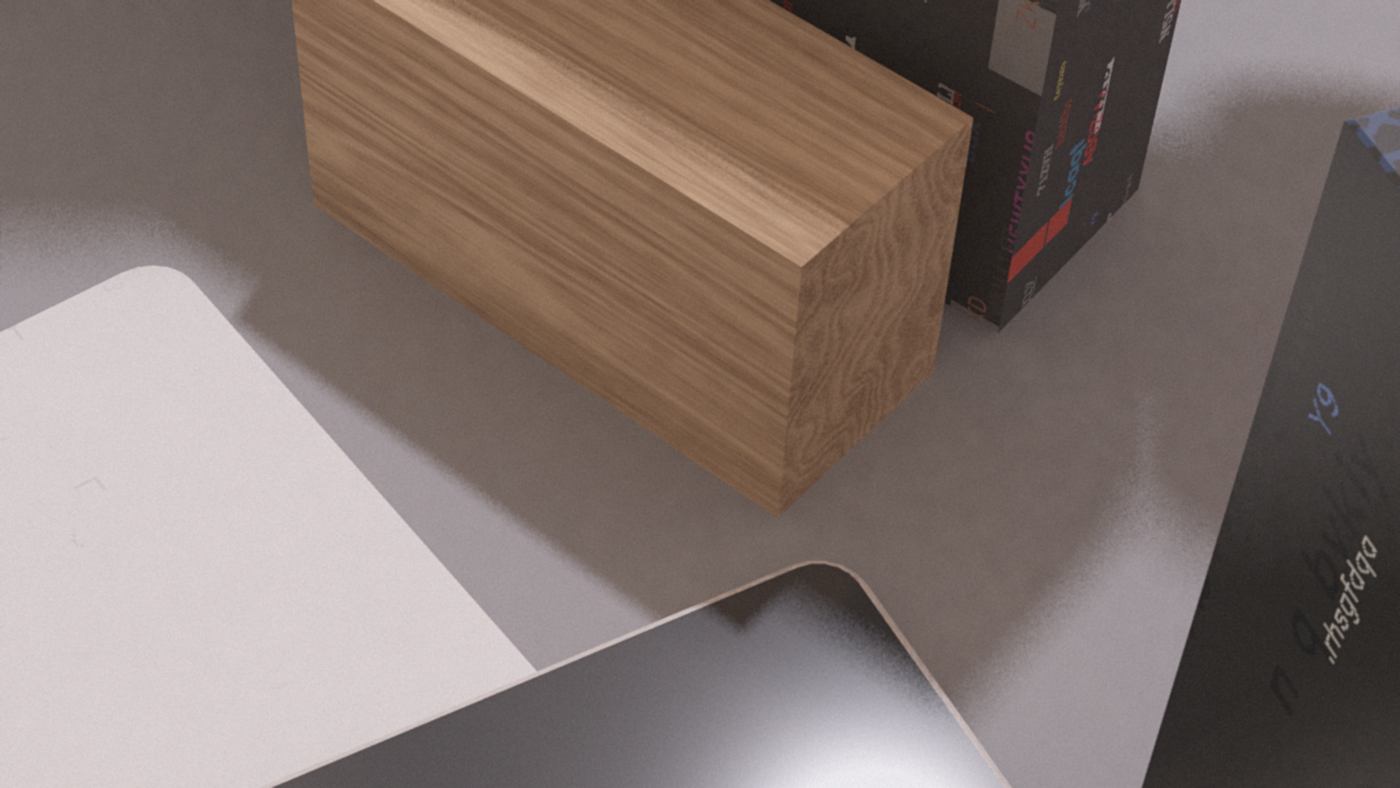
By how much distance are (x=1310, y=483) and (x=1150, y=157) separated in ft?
0.877

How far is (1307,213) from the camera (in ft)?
1.959

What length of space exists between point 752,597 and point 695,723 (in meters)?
0.032

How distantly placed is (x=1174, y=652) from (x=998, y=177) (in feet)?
0.338

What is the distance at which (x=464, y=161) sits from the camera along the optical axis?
0.534m

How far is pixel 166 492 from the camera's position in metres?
0.533

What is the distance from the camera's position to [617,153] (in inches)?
19.52

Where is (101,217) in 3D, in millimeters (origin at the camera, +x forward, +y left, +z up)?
(583, 133, 39)

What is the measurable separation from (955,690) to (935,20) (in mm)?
133

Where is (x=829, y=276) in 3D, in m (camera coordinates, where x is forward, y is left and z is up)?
(0.490, -0.024, 0.022)

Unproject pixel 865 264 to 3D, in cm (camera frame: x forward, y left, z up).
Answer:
(50.1, -3.2, 2.5)

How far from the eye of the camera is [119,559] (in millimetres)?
521

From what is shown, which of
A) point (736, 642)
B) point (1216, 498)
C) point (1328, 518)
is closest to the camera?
point (1328, 518)

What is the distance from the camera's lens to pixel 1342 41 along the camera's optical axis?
636mm

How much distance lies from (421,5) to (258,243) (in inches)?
3.33

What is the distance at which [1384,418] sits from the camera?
32.7 centimetres

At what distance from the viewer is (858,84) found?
0.510m

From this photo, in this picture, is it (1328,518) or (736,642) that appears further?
(736,642)

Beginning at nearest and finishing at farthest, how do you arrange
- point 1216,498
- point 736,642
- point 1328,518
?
point 1328,518 → point 736,642 → point 1216,498

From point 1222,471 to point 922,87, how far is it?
0.102 m

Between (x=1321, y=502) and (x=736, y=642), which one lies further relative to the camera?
(x=736, y=642)

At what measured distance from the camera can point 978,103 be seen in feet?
1.734

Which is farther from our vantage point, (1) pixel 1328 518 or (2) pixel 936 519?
(2) pixel 936 519
